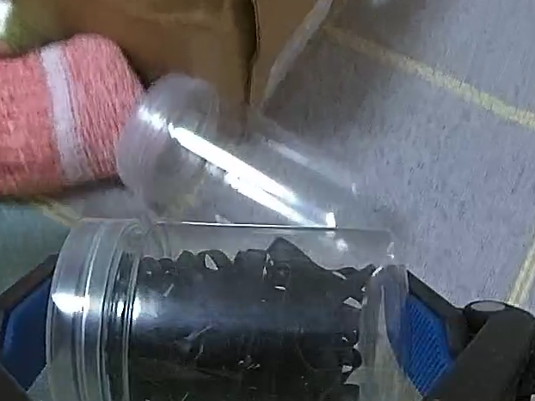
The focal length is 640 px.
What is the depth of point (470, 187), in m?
0.273
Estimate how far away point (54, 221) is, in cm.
27.1
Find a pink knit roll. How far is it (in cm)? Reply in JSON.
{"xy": [41, 121], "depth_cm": 25.9}
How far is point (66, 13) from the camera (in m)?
0.283
